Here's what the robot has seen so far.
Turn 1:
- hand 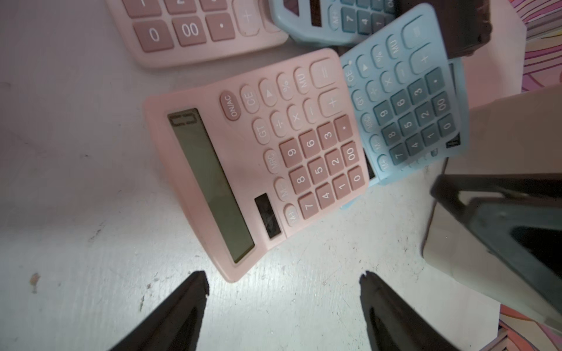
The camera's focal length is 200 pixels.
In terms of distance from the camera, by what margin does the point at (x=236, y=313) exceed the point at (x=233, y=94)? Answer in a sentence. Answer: Along the optical axis, the point at (x=236, y=313) is offset behind the point at (x=233, y=94) by 4.0 cm.
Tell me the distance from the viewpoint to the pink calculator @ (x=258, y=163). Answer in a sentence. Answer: The depth of the pink calculator @ (x=258, y=163) is 13.8 cm.
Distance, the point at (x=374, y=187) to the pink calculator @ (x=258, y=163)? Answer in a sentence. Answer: Measured point to point, the point at (x=374, y=187) and the pink calculator @ (x=258, y=163) are 16.8 cm apart.
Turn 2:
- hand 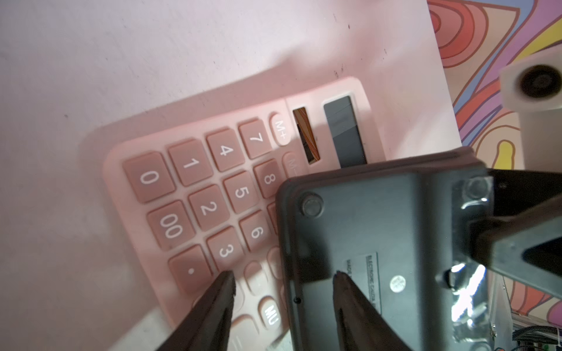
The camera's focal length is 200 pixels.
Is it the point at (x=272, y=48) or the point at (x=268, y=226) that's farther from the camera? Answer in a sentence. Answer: Depth comparison of the point at (x=272, y=48) and the point at (x=268, y=226): the farther is the point at (x=272, y=48).
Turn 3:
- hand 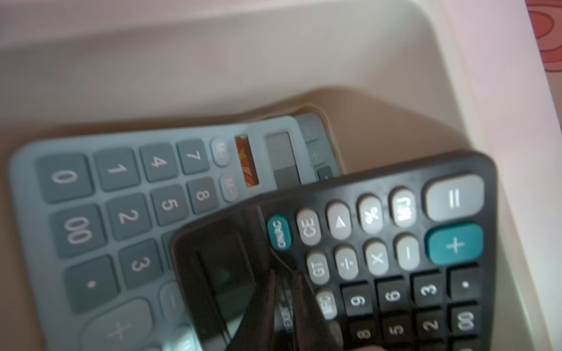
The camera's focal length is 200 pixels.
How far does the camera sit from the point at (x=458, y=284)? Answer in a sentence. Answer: Looking through the camera, the point at (x=458, y=284) is about 9.3 cm away.
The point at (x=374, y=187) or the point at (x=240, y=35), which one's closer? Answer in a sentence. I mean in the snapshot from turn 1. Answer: Of the point at (x=240, y=35) and the point at (x=374, y=187), the lower depth value goes to the point at (x=240, y=35).
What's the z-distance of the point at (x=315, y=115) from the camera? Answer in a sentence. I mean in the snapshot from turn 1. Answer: The point at (x=315, y=115) is at a depth of 15.0 cm.
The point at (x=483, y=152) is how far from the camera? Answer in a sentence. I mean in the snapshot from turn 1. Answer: The distance between the lens and the point at (x=483, y=152) is 27.2 cm.
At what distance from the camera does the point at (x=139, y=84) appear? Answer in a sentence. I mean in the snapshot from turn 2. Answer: Seen from the camera, the point at (x=139, y=84) lies at a depth of 9.3 cm.
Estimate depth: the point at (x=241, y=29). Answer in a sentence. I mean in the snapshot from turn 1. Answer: Measured from the camera, the point at (x=241, y=29) is 14.4 cm away.
